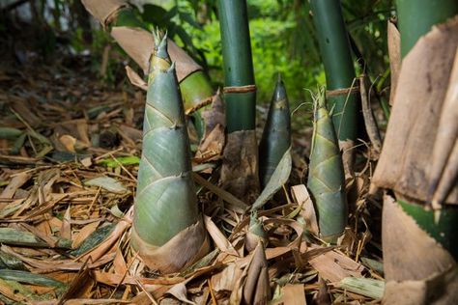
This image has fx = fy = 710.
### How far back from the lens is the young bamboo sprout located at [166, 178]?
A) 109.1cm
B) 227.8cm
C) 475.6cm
A) 109.1cm

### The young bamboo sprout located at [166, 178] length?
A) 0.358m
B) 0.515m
A) 0.358m

